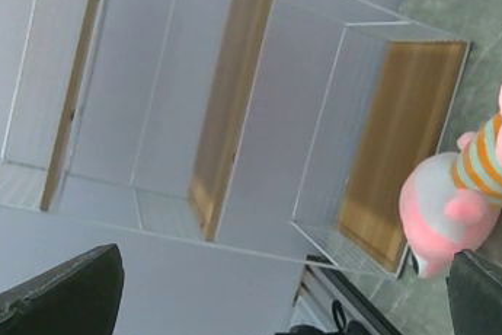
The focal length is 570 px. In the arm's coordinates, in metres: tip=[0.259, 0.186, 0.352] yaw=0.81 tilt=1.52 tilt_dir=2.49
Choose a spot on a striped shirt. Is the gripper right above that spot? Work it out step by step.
Striped shirt: at (476, 169)
Where the gripper would land: right of the picture
Gap right in the picture ≈ -0.190 m
Gap up in the picture ≈ 0.223 m
Picture right, in the arm's axes = (cos(yaw), sin(yaw)) = (cos(0.81), sin(0.81)) = (0.689, 0.724)
Picture up, in the arm's axes = (-sin(yaw), cos(yaw)) = (-0.724, 0.689)
Move = gap right × picture right + gap up × picture up = -0.190 × (0.689, 0.724) + 0.223 × (-0.724, 0.689) = (-0.292, 0.016) m
Target = tip + move = (0.259, 0.186) + (-0.292, 0.016) = (-0.033, 0.202) m
Length of the move = √((-0.292)² + 0.016²) = 0.292 m
Lined up (within 0.02 m)? 0.292 ≥ 0.02, so no
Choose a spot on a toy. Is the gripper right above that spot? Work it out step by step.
Toy: at (454, 197)
Where the gripper would land: right of the picture
Gap right in the picture ≈ -0.220 m
Gap up in the picture ≈ 0.210 m
Picture right, in the arm's axes = (cos(yaw), sin(yaw)) = (cos(0.81), sin(0.81)) = (0.689, 0.724)
Picture up, in the arm's axes = (-sin(yaw), cos(yaw)) = (-0.724, 0.689)
Move = gap right × picture right + gap up × picture up = -0.220 × (0.689, 0.724) + 0.210 × (-0.724, 0.689) = (-0.304, -0.015) m
Target = tip + move = (0.259, 0.186) + (-0.304, -0.015) = (-0.045, 0.171) m
Length of the move = √((-0.304)² + (-0.015)²) = 0.304 m
Lined up (within 0.02 m)? 0.304 ≥ 0.02, so no
